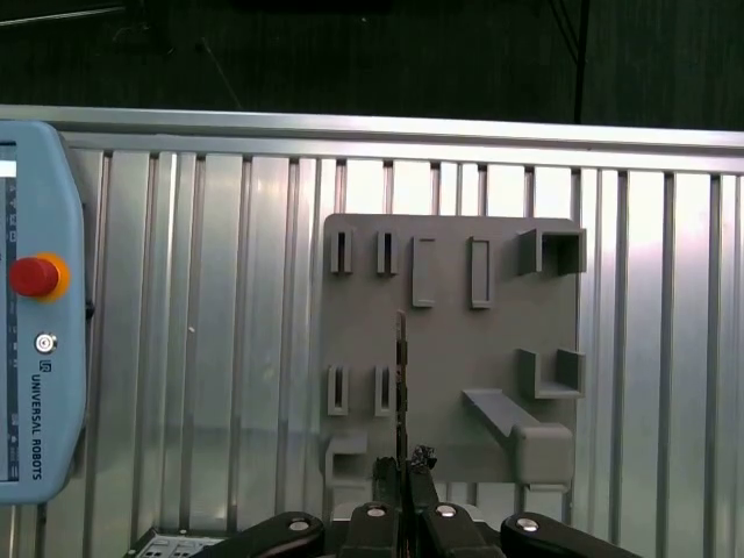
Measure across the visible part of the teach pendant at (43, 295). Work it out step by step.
True span ≈ 28.8 cm
Edges: (43, 122), (43, 501)
Apparent span = 501 - 122 = 379 px
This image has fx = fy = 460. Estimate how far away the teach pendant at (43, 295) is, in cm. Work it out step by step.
Depth = focal length * true span / apparent span = 460 * 28.8 / 379 = 35.0 cm
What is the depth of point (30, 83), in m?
1.169
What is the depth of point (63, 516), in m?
0.375
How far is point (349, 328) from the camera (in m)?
0.375
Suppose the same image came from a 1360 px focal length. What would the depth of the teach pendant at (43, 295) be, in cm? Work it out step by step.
Depth = focal length * true span / apparent span = 1360 * 28.8 / 379 = 103.3 cm
